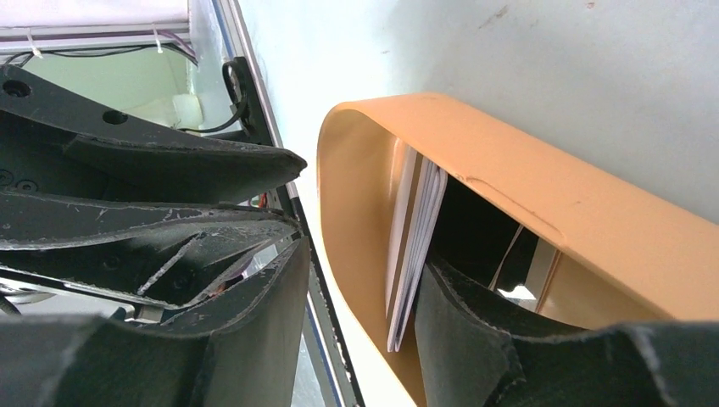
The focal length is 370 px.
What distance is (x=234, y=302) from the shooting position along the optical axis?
3.28 inches

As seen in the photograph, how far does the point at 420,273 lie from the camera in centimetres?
12.1

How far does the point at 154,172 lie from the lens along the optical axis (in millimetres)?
163

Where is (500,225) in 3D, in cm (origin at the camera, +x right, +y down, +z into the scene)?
(4.6, 0.7, 12.2)

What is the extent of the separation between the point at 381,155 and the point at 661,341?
0.136 metres

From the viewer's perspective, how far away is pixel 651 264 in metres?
0.062

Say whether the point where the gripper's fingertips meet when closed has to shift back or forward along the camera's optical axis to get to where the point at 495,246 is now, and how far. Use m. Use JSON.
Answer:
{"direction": "back", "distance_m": 0.026}

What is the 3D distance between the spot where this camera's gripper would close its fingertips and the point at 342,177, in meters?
0.031

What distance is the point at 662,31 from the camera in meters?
0.080

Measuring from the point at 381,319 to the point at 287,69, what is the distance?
20.7 centimetres

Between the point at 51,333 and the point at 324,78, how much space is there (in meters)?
0.218

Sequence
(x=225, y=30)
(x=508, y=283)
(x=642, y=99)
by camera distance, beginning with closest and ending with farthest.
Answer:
(x=642, y=99) < (x=508, y=283) < (x=225, y=30)

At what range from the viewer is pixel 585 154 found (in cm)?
10.1

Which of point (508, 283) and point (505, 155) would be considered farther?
point (508, 283)

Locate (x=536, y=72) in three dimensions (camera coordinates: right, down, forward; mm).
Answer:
(51, -39, 108)

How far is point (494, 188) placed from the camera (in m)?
0.078

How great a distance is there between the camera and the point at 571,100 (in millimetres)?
101

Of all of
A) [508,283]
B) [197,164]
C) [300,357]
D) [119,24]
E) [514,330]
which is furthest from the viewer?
[119,24]

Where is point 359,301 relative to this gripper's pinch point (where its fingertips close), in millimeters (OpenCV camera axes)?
(0, 28, 19)

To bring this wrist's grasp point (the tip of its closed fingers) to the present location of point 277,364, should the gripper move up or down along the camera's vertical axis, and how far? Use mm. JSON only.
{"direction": "down", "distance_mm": 23}

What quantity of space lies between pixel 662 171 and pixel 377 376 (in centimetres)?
25.3

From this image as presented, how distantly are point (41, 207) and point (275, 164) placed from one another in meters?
0.083

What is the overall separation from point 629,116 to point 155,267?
17.6cm

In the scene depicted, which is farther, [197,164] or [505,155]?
[197,164]

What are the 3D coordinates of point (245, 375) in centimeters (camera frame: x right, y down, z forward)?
(-2.1, 3.1, 6.6)

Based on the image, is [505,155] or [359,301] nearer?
[505,155]

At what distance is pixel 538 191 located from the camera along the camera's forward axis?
0.078 m
